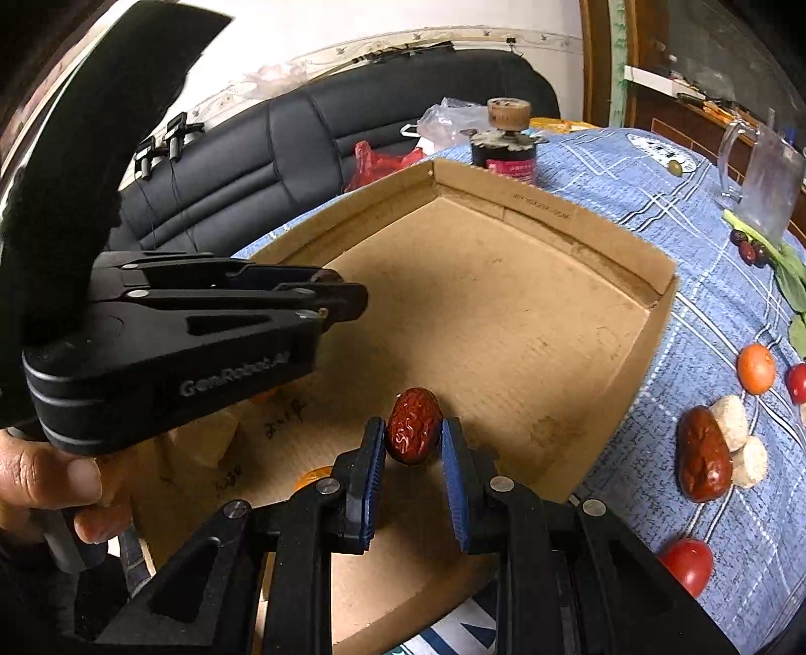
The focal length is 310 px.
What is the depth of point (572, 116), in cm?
96.3
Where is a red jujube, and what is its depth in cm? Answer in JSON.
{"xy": [413, 426], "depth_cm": 11.5}
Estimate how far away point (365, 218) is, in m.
0.218
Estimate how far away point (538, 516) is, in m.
0.064
